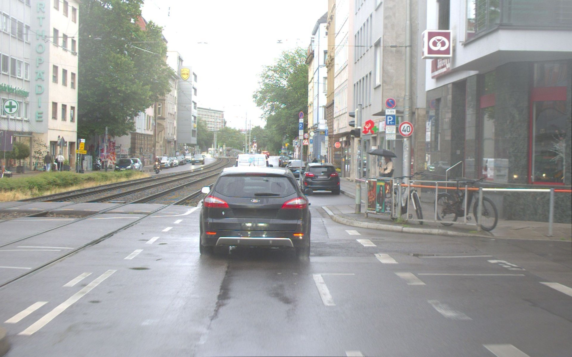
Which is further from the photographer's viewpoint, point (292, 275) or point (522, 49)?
point (522, 49)

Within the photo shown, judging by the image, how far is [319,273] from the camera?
14.6m

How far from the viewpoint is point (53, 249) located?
57.8 ft

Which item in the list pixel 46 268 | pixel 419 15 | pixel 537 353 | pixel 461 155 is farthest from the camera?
pixel 419 15

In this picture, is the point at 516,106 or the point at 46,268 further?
the point at 516,106

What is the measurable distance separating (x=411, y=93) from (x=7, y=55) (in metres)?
46.1

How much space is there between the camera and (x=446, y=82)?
114ft

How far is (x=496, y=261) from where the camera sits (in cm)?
1651

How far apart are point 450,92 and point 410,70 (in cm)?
654

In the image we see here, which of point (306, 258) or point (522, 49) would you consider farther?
point (522, 49)

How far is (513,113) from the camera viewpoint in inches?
990

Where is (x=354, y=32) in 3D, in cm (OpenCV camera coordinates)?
(513, -1037, 7497)

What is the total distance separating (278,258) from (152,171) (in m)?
59.0

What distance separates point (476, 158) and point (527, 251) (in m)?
12.3

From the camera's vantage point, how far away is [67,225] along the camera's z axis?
23323 millimetres

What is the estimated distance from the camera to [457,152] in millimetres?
39652

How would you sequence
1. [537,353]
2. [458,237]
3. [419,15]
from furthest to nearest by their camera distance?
[419,15]
[458,237]
[537,353]

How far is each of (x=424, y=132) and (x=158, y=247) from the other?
2312 cm

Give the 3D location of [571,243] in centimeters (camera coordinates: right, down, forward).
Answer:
(582, 137, 2065)

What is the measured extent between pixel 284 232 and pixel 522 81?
11.1m

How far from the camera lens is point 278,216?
15386mm

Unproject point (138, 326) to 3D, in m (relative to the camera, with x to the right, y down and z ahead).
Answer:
(-1.42, 1.48, 10.01)

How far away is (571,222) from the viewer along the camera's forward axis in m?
23.5
